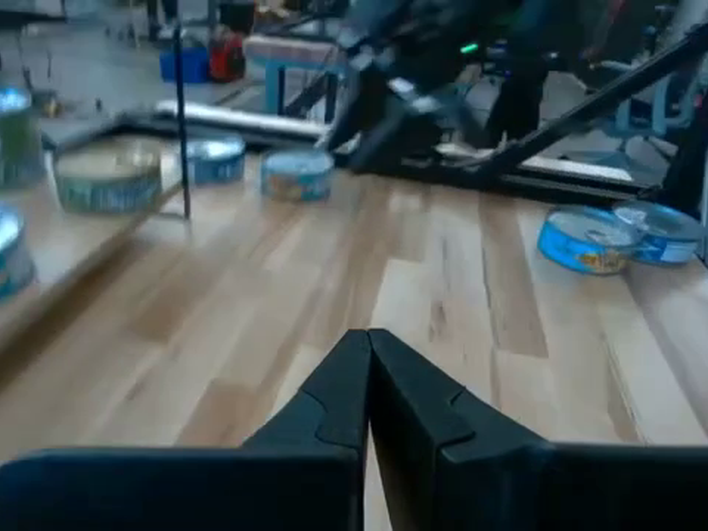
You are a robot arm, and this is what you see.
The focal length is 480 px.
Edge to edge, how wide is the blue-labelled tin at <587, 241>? about 8.1 cm
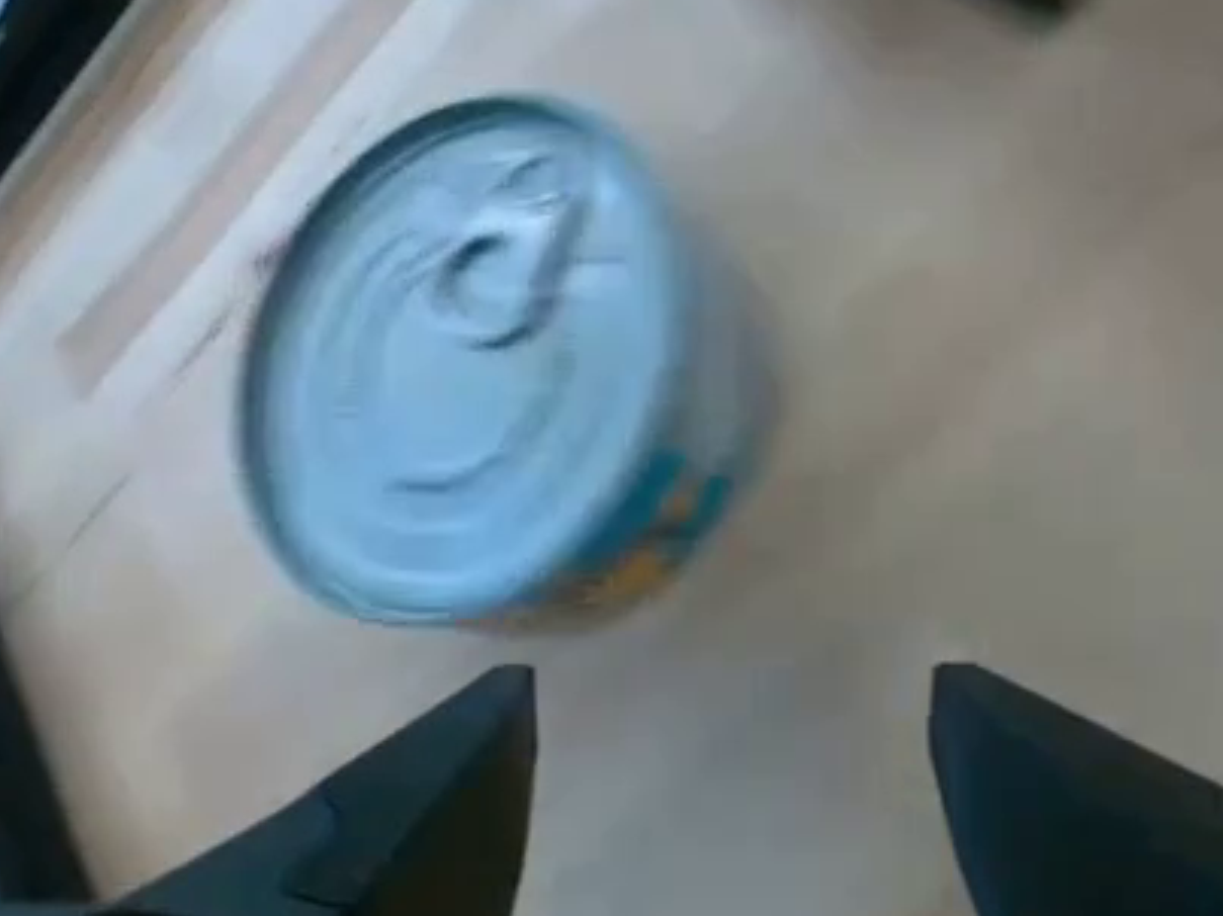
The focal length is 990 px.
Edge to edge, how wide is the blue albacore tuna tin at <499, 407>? about 8.3 cm
